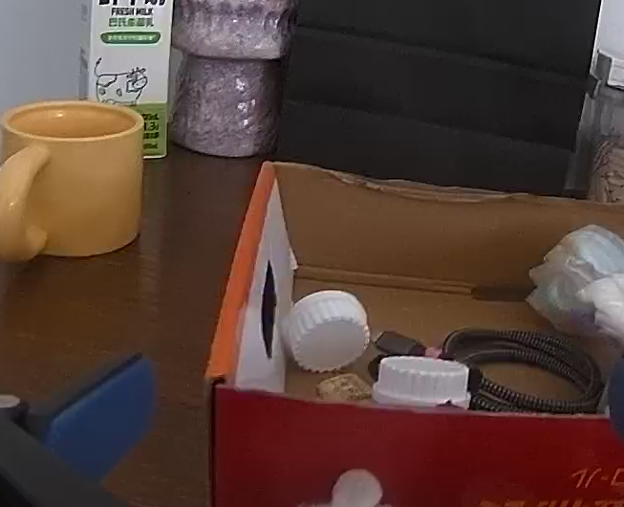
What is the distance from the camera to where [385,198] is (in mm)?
415

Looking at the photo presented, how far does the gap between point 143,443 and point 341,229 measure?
19.0 cm

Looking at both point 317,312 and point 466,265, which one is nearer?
point 317,312

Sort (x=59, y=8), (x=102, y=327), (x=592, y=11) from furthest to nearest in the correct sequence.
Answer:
(x=59, y=8) → (x=592, y=11) → (x=102, y=327)

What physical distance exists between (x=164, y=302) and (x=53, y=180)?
0.321 ft

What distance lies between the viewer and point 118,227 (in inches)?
17.27

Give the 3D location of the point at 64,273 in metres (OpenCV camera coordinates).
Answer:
(-0.148, 0.014, 0.408)

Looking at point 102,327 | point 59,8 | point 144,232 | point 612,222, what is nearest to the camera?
point 102,327

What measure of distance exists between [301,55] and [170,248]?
0.762 ft

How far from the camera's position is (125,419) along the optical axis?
122mm

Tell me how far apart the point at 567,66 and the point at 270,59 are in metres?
0.260

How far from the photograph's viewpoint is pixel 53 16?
74.6 cm

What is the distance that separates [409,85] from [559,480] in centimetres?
42.8

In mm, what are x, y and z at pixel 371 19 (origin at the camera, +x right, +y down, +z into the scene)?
(48, -195, 575)

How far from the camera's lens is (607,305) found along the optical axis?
30.0 cm

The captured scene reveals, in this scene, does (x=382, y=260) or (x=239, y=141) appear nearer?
(x=382, y=260)

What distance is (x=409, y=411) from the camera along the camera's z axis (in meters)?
0.205

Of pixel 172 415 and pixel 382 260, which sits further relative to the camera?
pixel 382 260

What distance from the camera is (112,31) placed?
55.6 centimetres

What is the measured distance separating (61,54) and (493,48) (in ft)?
1.596

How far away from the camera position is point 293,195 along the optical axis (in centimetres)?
41.7

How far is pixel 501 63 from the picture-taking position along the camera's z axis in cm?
56.0

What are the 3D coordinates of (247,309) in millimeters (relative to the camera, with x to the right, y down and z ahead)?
(-24, 21, 264)
